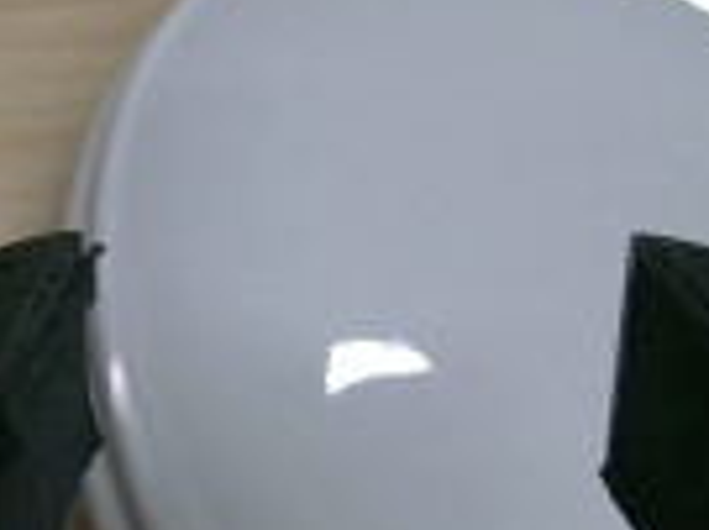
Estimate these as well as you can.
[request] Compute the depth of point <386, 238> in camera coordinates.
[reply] Around 19.3 cm.
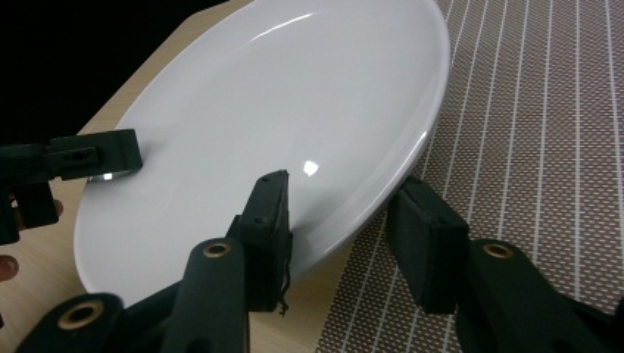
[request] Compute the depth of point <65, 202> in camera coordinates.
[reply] Around 35.6 cm.
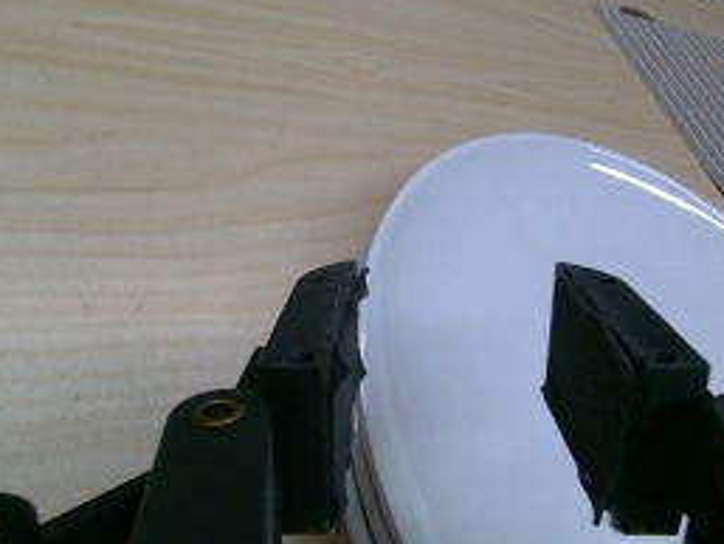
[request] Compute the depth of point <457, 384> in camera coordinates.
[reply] Around 17.2 cm.
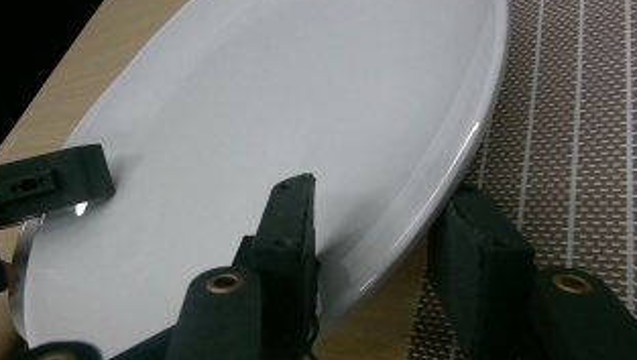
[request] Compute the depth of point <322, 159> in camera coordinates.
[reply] Around 16.2 cm.
